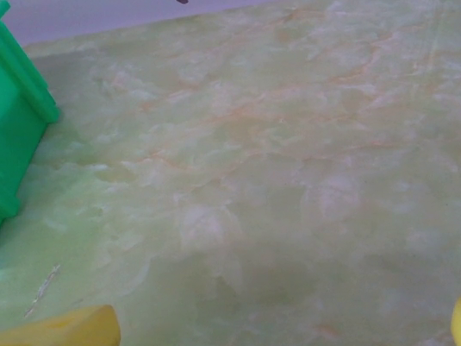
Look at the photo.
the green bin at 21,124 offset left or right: Left: 177 mm.
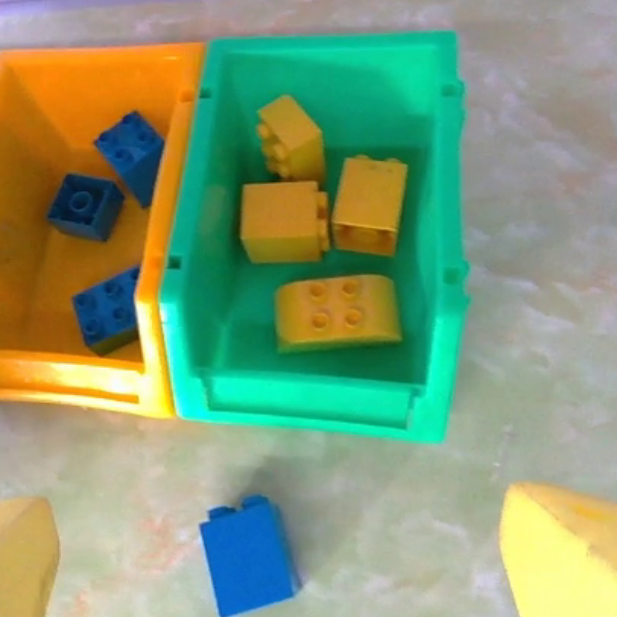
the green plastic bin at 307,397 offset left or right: Right: 16 mm.
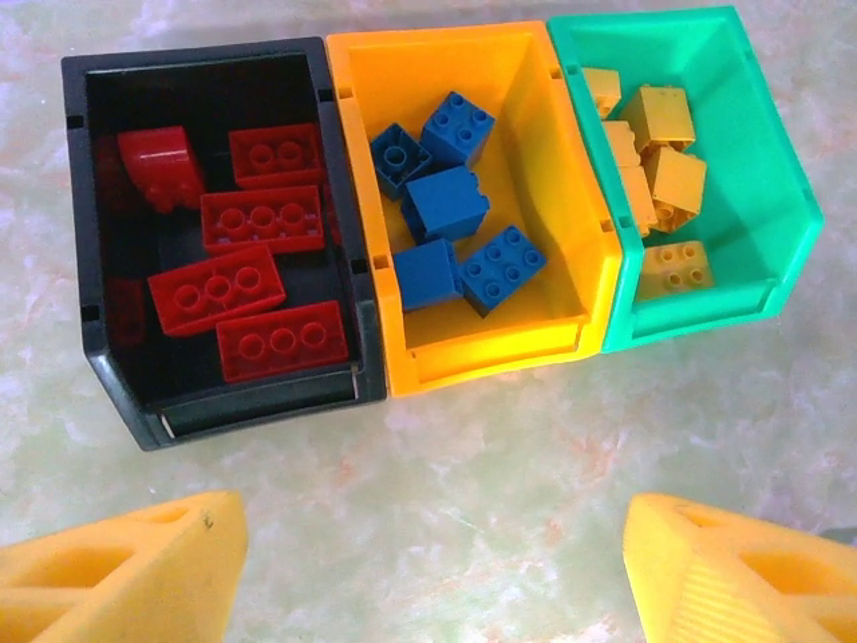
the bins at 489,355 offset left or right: Right: 27 mm.
